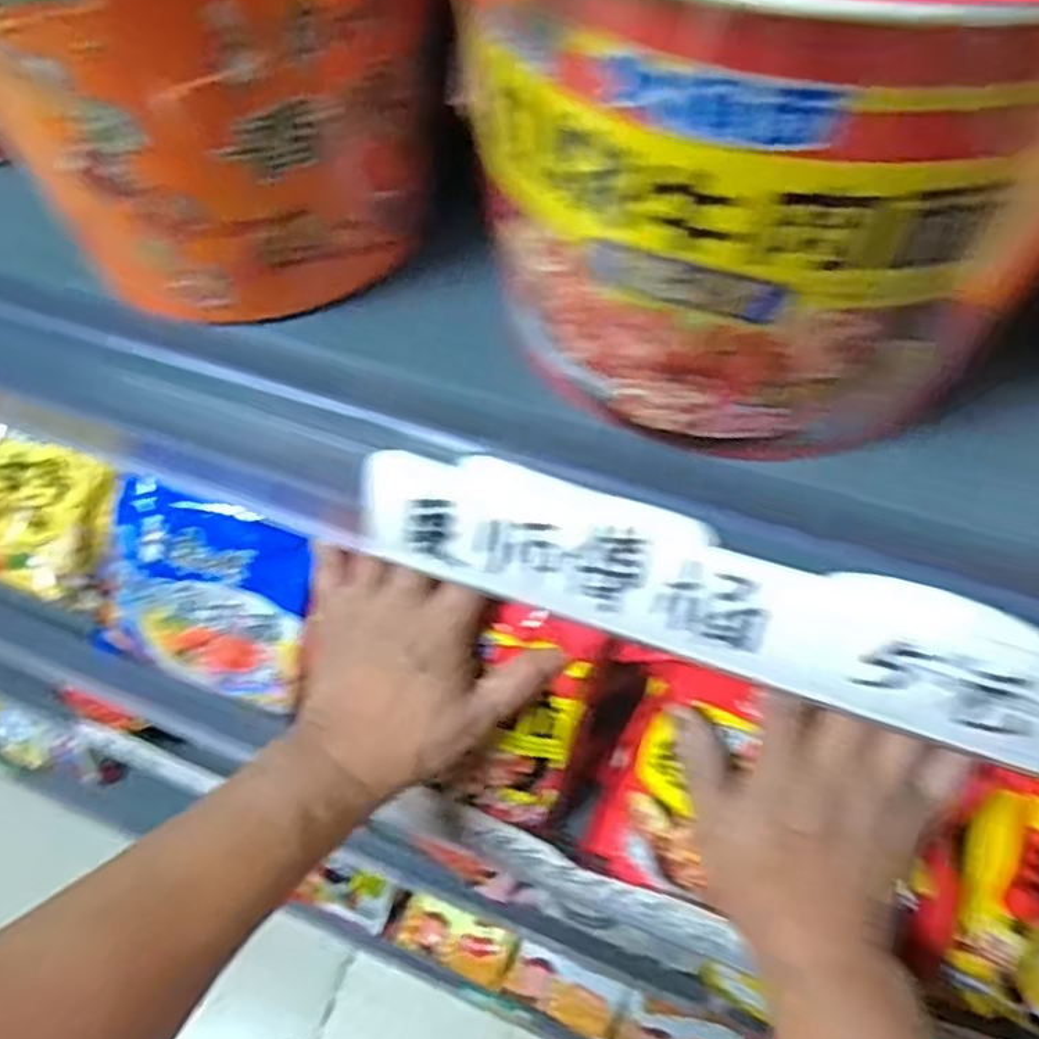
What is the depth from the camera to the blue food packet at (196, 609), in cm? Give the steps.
Edge pixels: (104, 560), (303, 628)
Real size across the line of sight ~ 12.3 cm
Apparent size = sqrt((303 - 104)**2 + (628 - 560)**2) = 210 px
Focal length ~ 870 px
Distance = focal length * real size / apparent size = 870 * 12.3 / 210 = 51.0 cm
